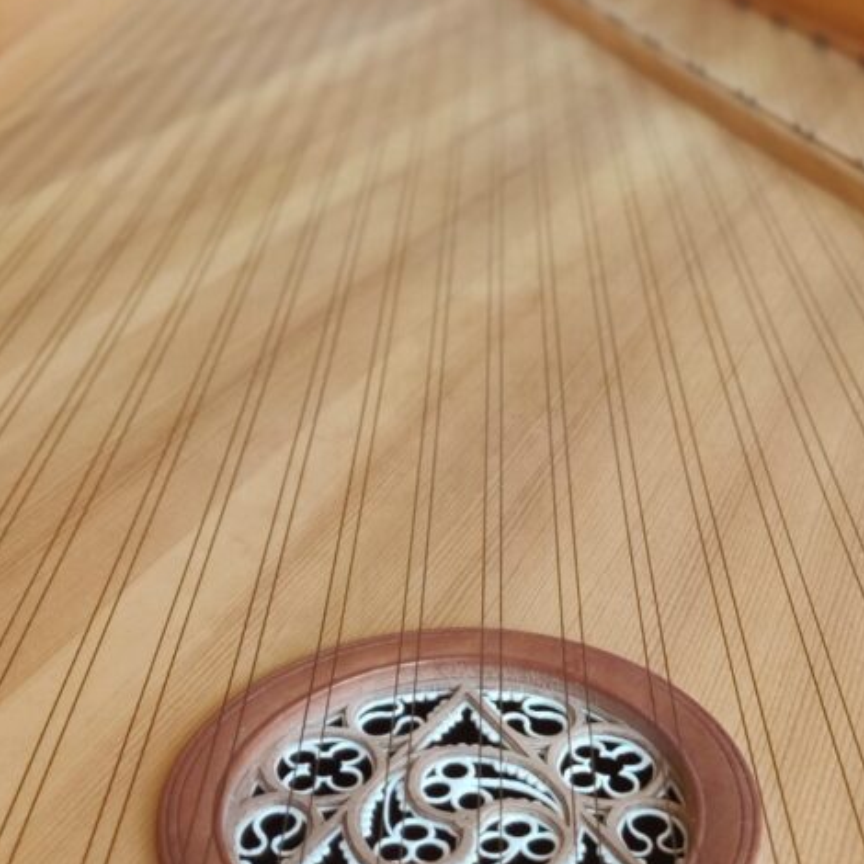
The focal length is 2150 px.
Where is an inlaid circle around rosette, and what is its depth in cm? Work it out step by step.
Position in the image: (458, 828)
Endpoints: (159, 839), (758, 817)
Apparent size = sqrt((758 - 159)^2 + (839 - 817)^2) = 599 px
Real size: about 9.4 cm
Depth = focal length * real size / apparent size = 2150 * 9.4 / 599 = 33.7 cm
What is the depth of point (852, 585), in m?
0.392
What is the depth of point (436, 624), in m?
0.381
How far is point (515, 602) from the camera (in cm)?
38.8
